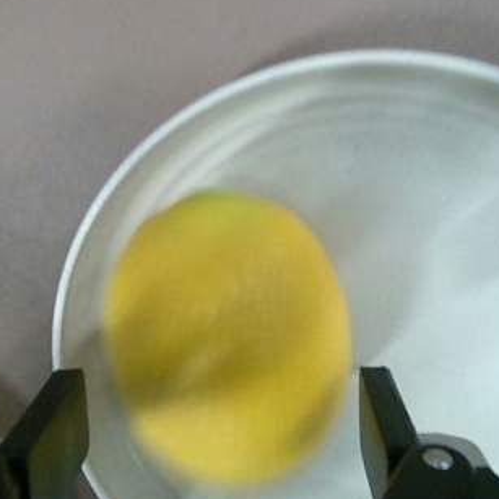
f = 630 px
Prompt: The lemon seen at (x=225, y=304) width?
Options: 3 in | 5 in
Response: 3 in

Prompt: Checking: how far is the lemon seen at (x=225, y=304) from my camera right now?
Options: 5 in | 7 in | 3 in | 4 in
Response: 7 in

